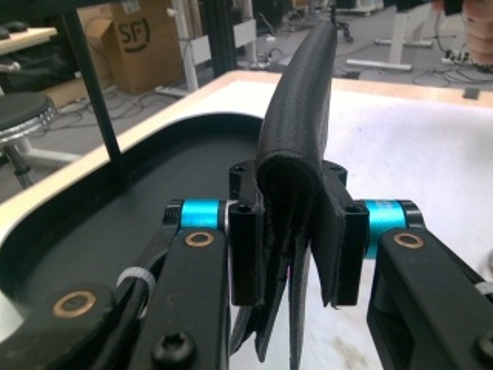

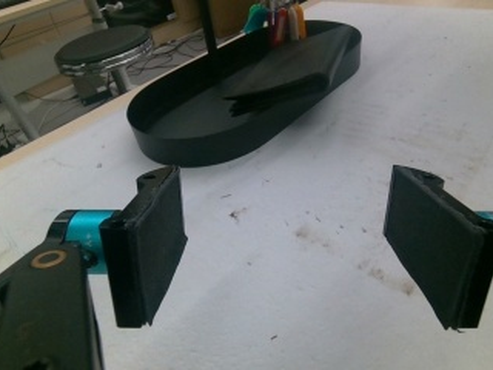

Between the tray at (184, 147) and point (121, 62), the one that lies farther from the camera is point (121, 62).
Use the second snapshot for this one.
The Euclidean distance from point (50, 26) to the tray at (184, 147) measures 188cm.
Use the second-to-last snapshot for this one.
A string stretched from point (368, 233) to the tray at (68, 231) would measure 30cm.
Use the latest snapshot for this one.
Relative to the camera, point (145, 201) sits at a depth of 8cm.
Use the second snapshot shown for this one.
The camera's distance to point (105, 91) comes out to 207cm.
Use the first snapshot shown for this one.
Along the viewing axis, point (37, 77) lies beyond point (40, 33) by 104cm.
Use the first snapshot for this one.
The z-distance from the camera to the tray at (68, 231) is 31cm.
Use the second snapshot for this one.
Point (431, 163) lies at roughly 24cm from the camera.
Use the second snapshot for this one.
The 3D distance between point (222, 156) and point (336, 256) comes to 13cm.
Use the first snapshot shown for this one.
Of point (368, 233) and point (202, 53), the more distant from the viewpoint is point (202, 53).
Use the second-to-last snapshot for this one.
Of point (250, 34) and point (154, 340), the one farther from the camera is point (250, 34).
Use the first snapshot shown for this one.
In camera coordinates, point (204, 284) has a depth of 6cm.
